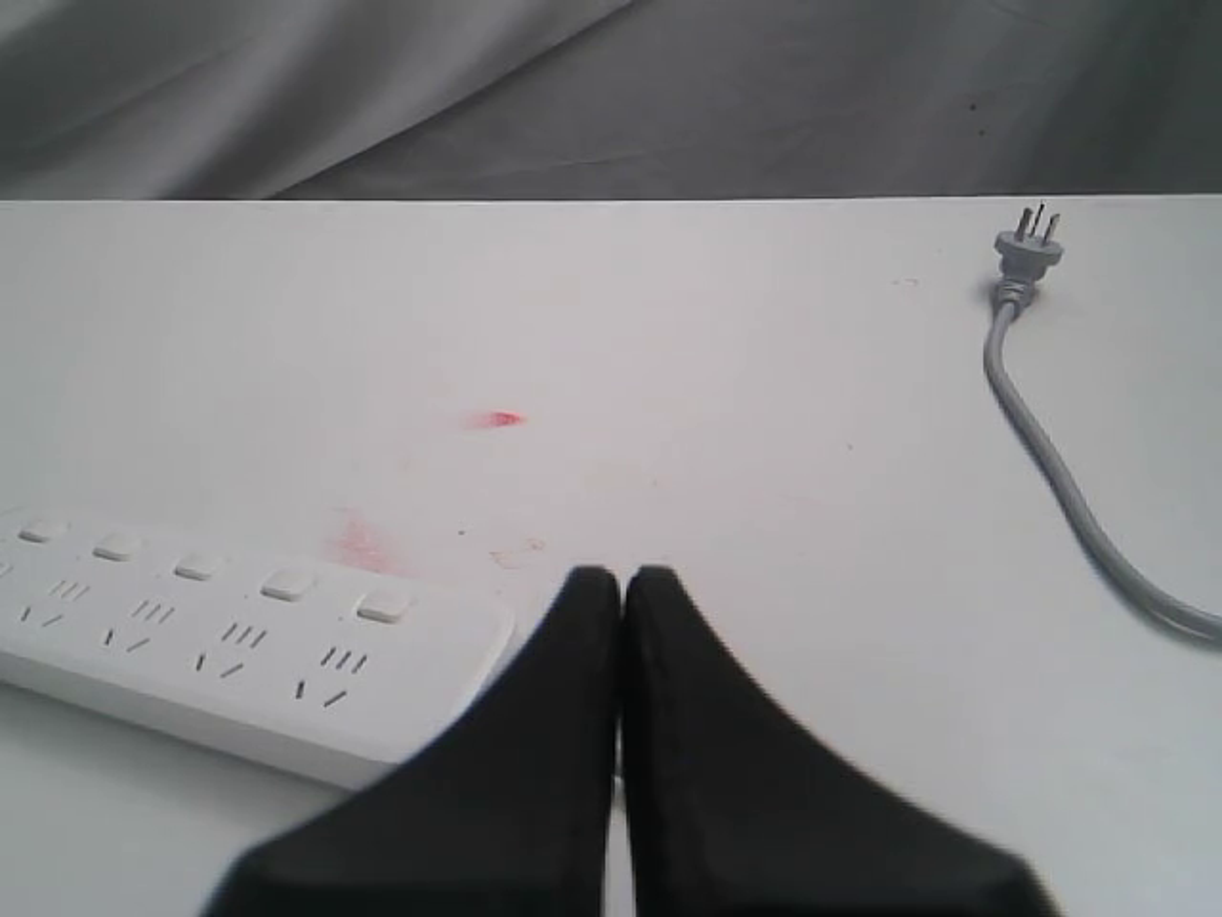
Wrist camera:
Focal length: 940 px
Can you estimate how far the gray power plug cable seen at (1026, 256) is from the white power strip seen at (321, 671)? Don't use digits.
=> Forty-one centimetres
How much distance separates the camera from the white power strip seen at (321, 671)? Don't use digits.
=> Thirty-one centimetres
